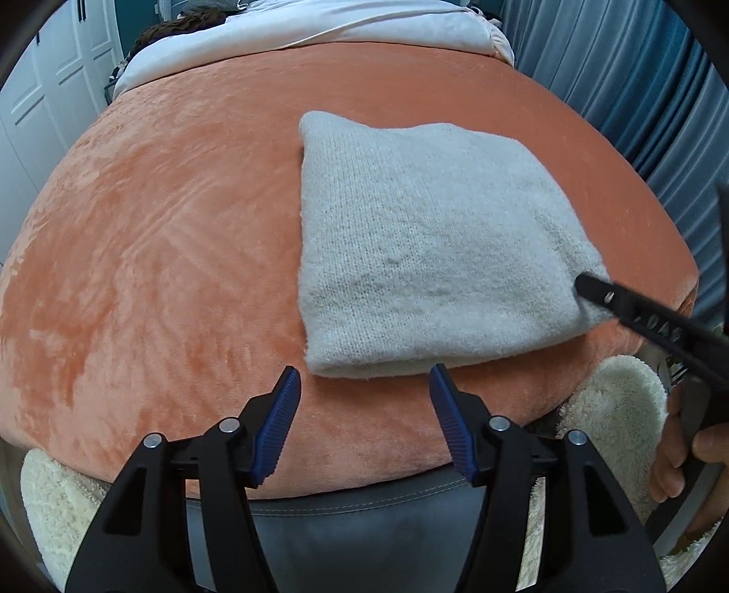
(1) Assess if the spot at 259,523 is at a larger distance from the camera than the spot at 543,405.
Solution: no
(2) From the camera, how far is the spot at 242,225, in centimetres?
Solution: 23.7 cm
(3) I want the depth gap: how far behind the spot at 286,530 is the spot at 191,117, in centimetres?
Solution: 19.8 cm
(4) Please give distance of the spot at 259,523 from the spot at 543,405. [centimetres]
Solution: 24.8 cm
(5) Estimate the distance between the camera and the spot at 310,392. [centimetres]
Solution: 17.5 cm
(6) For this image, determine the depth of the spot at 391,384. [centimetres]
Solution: 18.5 cm
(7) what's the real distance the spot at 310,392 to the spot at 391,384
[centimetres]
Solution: 5.4 cm
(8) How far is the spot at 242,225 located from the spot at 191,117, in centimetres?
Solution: 33.8 cm
